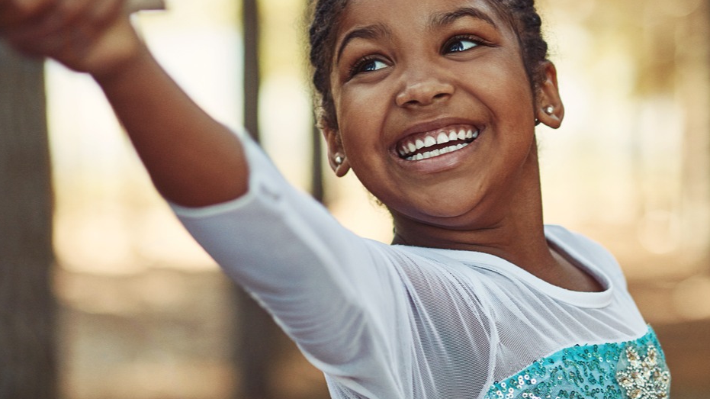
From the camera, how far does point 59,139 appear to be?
29860 millimetres

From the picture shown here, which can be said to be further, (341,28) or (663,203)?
(663,203)

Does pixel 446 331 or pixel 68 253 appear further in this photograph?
pixel 68 253

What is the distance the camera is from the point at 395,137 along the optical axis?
1.55 meters

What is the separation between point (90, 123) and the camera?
29.2 m

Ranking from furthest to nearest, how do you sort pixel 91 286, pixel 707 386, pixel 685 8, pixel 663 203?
pixel 663 203 > pixel 685 8 > pixel 91 286 > pixel 707 386

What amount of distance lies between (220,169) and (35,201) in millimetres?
5572

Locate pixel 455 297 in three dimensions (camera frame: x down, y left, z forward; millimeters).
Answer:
(131, -131, 1453)

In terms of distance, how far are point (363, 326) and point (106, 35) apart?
1.46ft

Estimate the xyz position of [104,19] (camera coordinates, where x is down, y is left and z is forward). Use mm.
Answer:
(-172, 238, 994)

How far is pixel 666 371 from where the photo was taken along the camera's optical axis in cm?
180

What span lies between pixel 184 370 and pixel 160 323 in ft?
14.7

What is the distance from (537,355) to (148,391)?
10.0 m

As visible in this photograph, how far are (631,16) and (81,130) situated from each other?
579 inches

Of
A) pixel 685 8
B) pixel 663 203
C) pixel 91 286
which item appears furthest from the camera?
pixel 663 203

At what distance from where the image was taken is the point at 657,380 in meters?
1.75

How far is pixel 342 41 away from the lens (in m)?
1.60

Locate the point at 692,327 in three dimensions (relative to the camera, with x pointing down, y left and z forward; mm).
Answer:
(1707, -4411, 14877)

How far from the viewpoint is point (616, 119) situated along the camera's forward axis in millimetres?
41475

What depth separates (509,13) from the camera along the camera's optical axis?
172 centimetres

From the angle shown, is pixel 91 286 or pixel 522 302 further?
pixel 91 286

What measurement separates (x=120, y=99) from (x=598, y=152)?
163ft

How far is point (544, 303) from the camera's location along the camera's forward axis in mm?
1611
